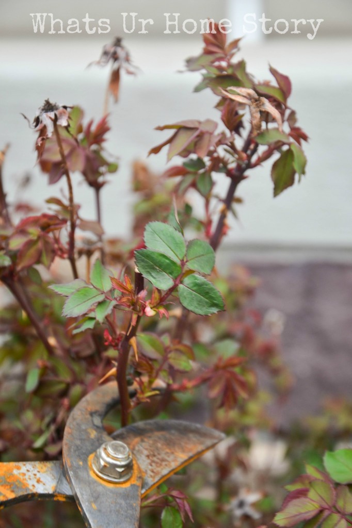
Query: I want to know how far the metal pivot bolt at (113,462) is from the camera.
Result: 40.0 centimeters
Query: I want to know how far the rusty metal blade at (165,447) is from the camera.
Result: 43.3 centimeters
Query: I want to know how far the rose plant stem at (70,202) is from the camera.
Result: 44.9 centimeters
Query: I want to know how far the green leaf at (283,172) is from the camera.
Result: 44.6 centimeters
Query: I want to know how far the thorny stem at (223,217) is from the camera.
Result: 47.5 centimeters
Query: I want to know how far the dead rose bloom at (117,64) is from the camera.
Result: 51.0 centimeters
